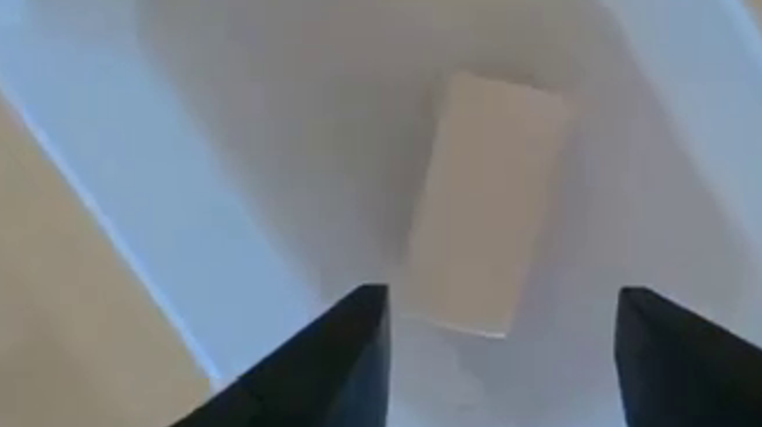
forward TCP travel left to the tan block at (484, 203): 3.0 in
